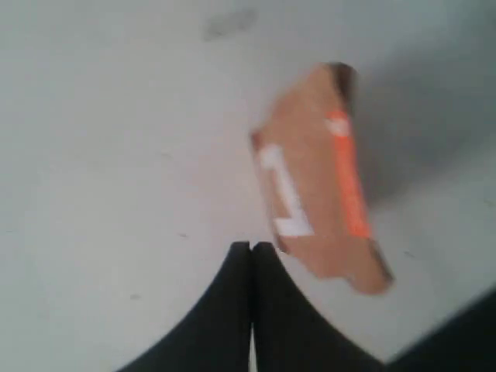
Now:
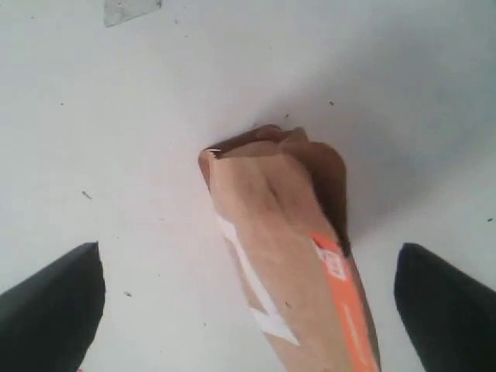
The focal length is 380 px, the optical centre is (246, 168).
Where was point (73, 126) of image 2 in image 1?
[145, 107]
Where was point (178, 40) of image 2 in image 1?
[224, 49]
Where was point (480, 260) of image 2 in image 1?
[470, 234]
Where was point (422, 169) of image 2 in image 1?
[415, 153]
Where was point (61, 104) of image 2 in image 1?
[138, 91]
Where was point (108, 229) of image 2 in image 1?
[164, 184]
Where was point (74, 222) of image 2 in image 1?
[139, 177]
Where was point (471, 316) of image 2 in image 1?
on the gripper
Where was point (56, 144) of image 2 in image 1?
[132, 119]
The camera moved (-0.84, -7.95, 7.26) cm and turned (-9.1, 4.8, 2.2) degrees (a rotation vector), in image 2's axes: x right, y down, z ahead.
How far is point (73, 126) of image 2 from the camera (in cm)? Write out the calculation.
In image 1: (145, 107)
Lens distortion: small
Corrected for the turn = (145, 107) rotated by (9.1, -4.8, -2.2) degrees = (102, 45)
Parallax in y = 45 − 126 = -81 px
Pixels from centre = 45 − 168 = -123 px
Depth = (focal length × move down − pixels from centre × move ahead) ÷ parallax = (380 × (-7.95) − (-123) × 7.26) ÷ (-81) = (-3021 − (-892.98)) ÷ (-81) = -2128.02 ÷ (-81) = 26.3 cm
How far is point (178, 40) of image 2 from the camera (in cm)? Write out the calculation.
In image 1: (224, 49)
Lens distortion: small
Corrected for the turn = (224, 49) rotated by (9.1, -4.8, -2.2) degrees = (183, -21)
Parallax in y = -21 − 40 = -61 px
Pixels from centre = -21 − 168 = -189 px
Depth = (focal length × move down − pixels from centre × move ahead) ÷ parallax = (380 × (-7.95) − (-189) × 7.26) ÷ (-61) = (-3021 − (-1372.14)) ÷ (-61) = -1648.86 ÷ (-61) = 27.0 cm
